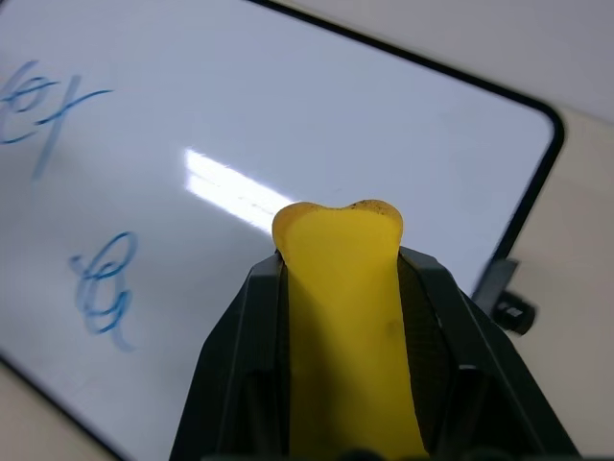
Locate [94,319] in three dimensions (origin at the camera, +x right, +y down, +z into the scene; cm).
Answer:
(-9.0, 3.8, 16.2)

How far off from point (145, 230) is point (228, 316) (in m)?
0.109

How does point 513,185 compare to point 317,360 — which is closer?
point 317,360

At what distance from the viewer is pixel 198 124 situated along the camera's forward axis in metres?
0.172

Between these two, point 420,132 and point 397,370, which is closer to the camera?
point 397,370

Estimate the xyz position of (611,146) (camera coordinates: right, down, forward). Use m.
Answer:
(0.126, -0.034, 0.152)

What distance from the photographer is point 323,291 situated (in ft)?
0.292

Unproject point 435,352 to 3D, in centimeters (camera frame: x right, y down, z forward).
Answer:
(2.5, 2.3, 6.9)

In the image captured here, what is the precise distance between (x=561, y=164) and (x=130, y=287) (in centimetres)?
18.8

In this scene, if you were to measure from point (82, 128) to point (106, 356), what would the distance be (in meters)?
0.107

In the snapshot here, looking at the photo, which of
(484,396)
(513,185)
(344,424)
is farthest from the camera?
(513,185)

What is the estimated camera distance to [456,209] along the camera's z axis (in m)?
0.151

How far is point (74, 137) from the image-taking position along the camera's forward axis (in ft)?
0.590

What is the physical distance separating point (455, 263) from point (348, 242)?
73 mm

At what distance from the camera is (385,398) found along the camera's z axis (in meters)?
0.083

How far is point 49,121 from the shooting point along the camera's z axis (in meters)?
0.183

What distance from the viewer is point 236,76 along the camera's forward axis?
0.175 metres

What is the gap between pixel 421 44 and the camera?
170mm

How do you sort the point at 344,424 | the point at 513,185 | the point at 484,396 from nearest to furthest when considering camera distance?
the point at 484,396 → the point at 344,424 → the point at 513,185

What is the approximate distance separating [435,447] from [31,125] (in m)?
0.216

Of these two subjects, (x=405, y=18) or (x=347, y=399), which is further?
(x=405, y=18)

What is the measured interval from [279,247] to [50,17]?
199 millimetres

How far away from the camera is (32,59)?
19.2 cm
